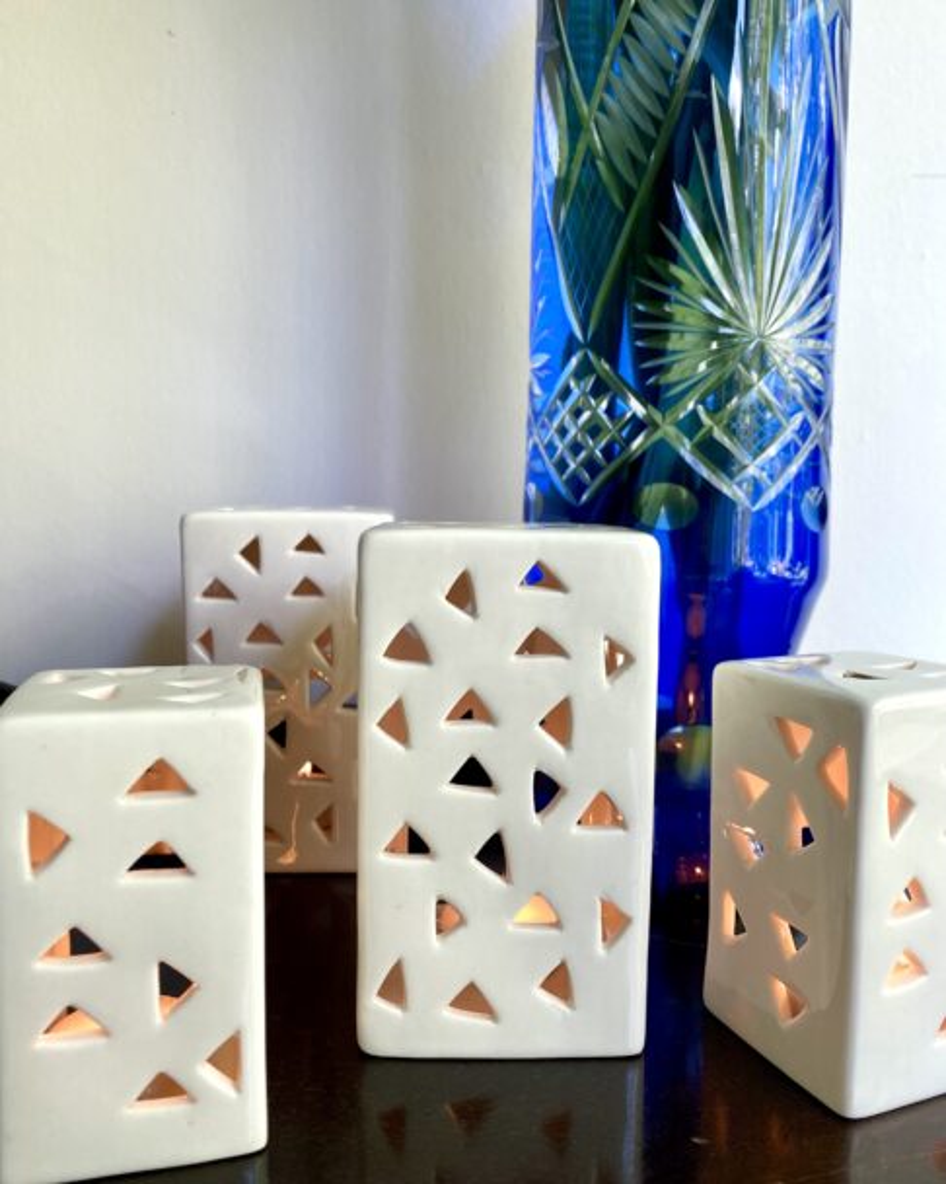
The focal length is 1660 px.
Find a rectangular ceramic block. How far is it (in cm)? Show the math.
Position in the image: (507, 791)
Edge pixels: (499, 1056), (510, 530)
Size in the image = √((510 − 499)² + (1056 − 530)²) = 526 px
Real size ≈ 12.8 cm
Distance = focal length × real size ÷ size in the image = 1660 × 12.8 ÷ 526 = 40.4 cm
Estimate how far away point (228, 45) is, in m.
0.551
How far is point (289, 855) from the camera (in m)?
0.506
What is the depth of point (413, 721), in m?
0.402
